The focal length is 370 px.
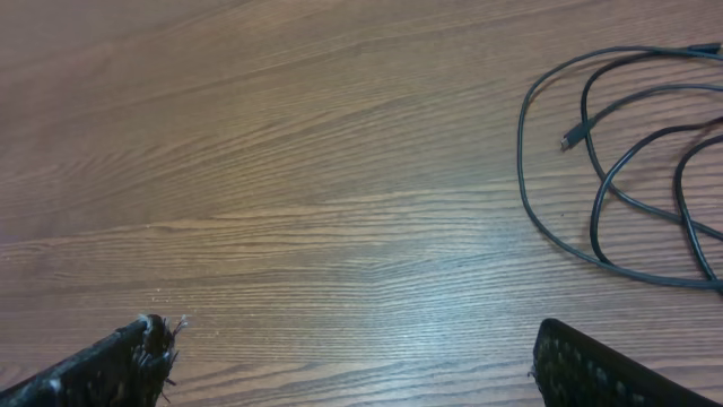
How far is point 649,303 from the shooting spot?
28.9cm

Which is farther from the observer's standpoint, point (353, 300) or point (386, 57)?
point (386, 57)

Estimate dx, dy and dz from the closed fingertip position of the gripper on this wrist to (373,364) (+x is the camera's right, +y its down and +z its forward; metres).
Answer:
(0.014, 0.111, 0.233)

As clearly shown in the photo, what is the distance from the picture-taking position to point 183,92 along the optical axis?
54.4 centimetres

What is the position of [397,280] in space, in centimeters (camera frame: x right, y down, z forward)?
(3.7, 7.6, 35.0)

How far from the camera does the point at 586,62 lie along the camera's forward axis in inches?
15.05

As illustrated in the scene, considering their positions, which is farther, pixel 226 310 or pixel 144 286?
pixel 144 286

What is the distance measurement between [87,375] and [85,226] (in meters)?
0.53

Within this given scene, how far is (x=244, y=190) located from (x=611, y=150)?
1.278ft

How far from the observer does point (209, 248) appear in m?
0.42

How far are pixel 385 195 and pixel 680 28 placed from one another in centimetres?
34.2

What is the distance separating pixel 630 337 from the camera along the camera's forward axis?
28.4 centimetres

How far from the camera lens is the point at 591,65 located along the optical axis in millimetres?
380

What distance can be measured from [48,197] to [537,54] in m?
0.69

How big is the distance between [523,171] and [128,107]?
22.52 inches

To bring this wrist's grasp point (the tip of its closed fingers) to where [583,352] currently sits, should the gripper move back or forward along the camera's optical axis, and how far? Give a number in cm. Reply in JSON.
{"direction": "back", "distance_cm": 2.1}

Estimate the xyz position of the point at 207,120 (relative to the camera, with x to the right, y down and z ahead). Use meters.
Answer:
(-0.210, -0.113, 0.507)

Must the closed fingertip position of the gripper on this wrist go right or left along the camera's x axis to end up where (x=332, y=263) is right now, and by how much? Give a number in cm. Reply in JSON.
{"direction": "left", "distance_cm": 2.6}

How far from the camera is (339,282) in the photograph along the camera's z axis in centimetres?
36.6

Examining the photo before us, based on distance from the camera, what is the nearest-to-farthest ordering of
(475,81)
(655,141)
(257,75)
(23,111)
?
(655,141) → (475,81) → (257,75) → (23,111)

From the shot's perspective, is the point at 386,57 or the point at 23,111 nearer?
the point at 386,57

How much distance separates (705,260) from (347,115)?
35.9cm

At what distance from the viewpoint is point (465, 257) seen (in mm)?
341

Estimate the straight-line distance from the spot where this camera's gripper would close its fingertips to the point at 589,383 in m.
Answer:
0.05

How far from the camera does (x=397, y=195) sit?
0.39 m

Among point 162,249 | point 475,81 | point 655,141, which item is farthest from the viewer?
point 162,249

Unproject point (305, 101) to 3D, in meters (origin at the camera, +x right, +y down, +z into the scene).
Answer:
(-0.068, -0.129, 0.470)
